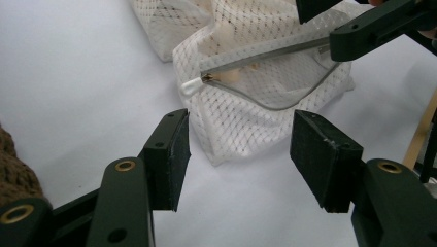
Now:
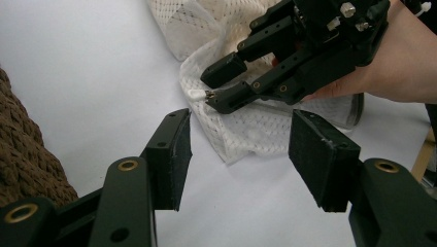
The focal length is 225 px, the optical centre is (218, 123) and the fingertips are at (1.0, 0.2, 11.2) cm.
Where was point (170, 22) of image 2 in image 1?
[153, 21]
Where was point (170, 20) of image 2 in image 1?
[152, 18]
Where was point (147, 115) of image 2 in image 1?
[130, 120]
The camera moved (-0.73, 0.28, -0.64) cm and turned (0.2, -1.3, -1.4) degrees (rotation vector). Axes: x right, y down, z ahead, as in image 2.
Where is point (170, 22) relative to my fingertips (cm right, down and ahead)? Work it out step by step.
In image 1: (153, 21)
Lens distortion: small
With the camera's turn undone = (153, 21) rotated by (-0.2, 1.3, 1.4) degrees = (161, 21)
Disparity in x = 161 - 170 = -9 px, too small to triangulate
Depth: about 20.3 cm
Right of the camera: about -4.4 cm
Down from the camera: about -9.3 cm
From the fingertips = (right, down, depth) - fingertips = (-4.4, -9.3, 20.3) - (1.0, 0.2, 11.2) = (-5.4, -9.5, 9.1) cm
Is that point where the fingertips would close? no
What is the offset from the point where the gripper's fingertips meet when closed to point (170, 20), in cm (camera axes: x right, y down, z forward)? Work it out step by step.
In image 1: (152, 18)
Lens distortion: small
With the camera's turn undone = (152, 18) rotated by (-0.2, 1.3, 1.4) degrees = (160, 18)
Disparity in x = 160 - 170 = -10 px
Pixels from centre = 160 - 218 = -58 px
Depth = (focal length * move right - pixels from centre * move ahead) / disparity = (225 * (-0.73) - (-58) * (-0.64)) / (-10) = (-164.25 - 37.12) / (-10) = -201.37 / (-10) = 20.1 cm
Right of the camera: about -4.3 cm
Down from the camera: about -9.4 cm
From the fingertips = (right, down, depth) - fingertips = (-4.3, -9.4, 20.1) - (1.0, 0.2, 11.2) = (-5.3, -9.6, 8.9) cm
Is that point where the fingertips would close? no
